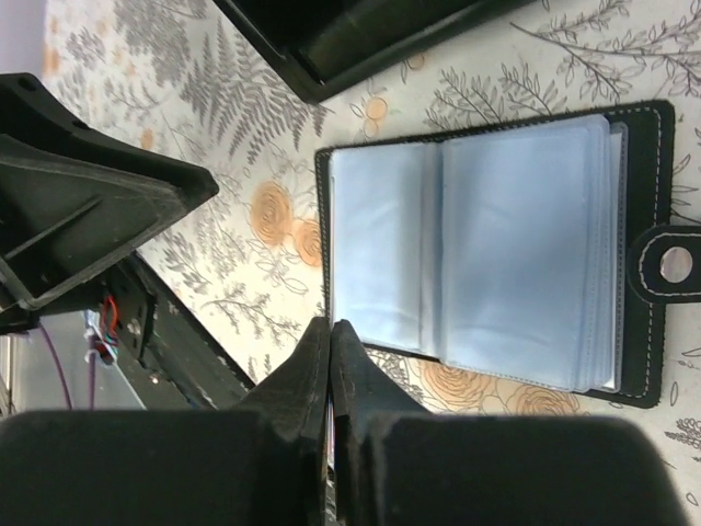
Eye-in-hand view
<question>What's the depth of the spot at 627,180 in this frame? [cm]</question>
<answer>16.0cm</answer>
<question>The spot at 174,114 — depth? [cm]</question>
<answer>36.2cm</answer>
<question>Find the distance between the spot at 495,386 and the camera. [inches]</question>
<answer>8.1in</answer>
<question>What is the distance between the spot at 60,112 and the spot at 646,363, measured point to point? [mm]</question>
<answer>273mm</answer>
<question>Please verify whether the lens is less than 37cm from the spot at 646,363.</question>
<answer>Yes</answer>
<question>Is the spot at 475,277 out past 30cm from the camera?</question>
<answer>No</answer>
